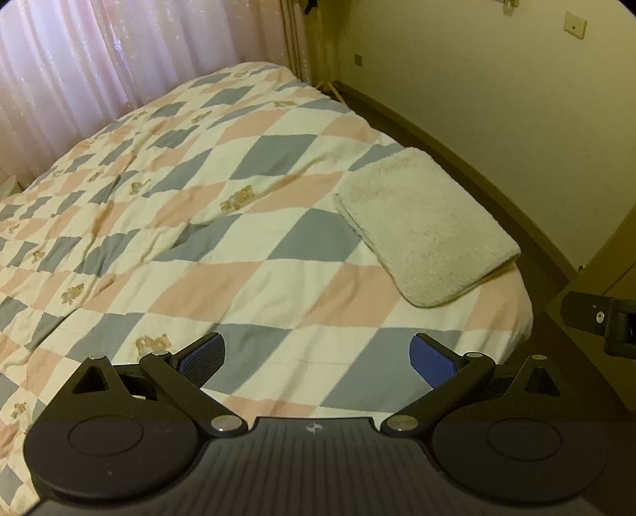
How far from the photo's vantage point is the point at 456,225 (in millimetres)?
456

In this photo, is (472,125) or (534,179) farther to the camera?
(472,125)

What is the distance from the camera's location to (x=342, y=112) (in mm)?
765

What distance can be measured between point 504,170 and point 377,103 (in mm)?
1057

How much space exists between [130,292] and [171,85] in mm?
1661

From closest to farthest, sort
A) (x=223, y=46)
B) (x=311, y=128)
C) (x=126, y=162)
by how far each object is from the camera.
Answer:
(x=311, y=128)
(x=126, y=162)
(x=223, y=46)

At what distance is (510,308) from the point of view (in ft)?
1.41

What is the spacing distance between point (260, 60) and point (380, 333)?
2.02 metres

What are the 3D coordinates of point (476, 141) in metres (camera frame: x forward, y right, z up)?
(1.289, 0.838, 0.660)

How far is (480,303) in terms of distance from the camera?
440 millimetres

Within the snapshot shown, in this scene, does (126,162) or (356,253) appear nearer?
(356,253)

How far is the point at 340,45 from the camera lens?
1.79 meters

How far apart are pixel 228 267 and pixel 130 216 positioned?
36.8 cm

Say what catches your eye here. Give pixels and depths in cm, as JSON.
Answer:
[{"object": "bed", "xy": [190, 246], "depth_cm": 58.0}, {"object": "quilt", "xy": [254, 206], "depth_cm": 61.9}, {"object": "folded cream fleece garment", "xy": [425, 230], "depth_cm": 46.7}]

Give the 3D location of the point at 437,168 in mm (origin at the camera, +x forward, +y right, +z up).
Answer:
(533, 242, 198)

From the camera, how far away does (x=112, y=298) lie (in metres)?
0.52

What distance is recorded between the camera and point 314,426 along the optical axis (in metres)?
0.06

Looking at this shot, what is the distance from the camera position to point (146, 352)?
1.440 ft
